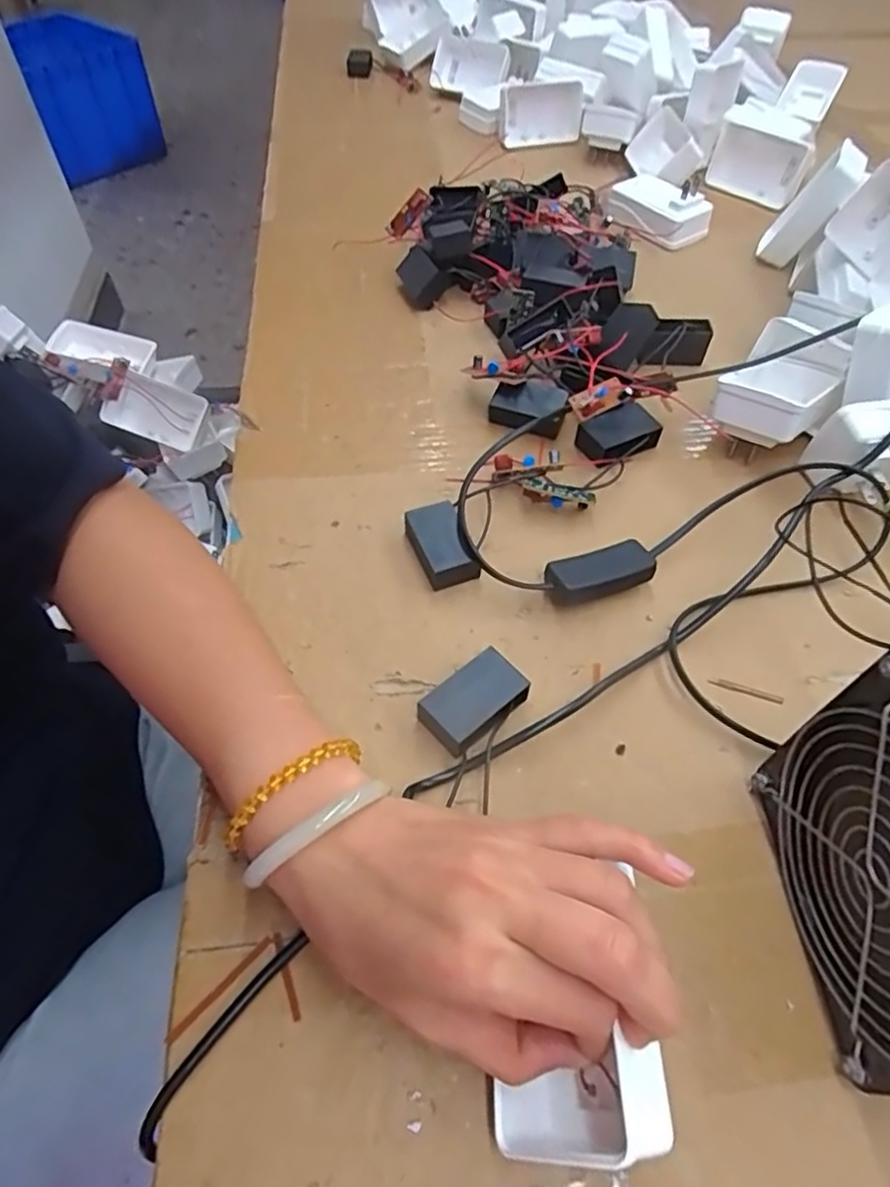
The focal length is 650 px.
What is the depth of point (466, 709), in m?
0.302
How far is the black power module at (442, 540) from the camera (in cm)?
37.1
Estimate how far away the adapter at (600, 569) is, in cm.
36.1
